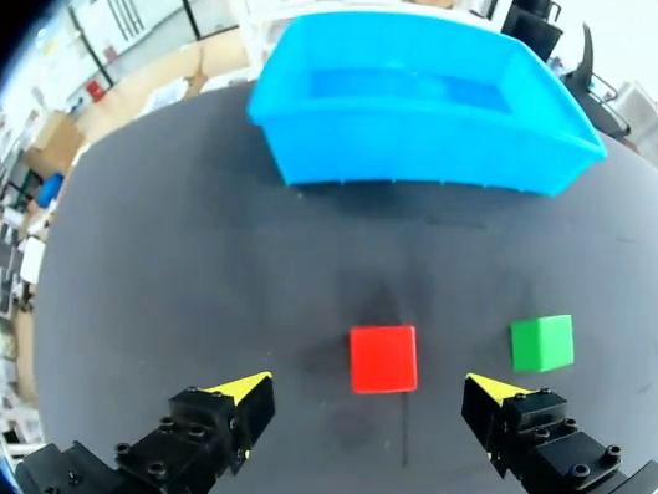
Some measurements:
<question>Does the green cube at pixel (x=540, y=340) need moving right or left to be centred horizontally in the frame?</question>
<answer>left</answer>
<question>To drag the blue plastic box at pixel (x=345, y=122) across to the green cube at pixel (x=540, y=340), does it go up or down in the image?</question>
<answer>down</answer>
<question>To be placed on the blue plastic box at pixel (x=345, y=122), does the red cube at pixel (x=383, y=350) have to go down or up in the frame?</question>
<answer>up</answer>
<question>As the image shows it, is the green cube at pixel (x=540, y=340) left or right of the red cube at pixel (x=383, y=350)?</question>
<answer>right</answer>
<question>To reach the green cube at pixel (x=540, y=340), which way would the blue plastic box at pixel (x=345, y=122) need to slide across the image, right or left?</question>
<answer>right</answer>
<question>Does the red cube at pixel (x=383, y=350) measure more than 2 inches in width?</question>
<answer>nope</answer>
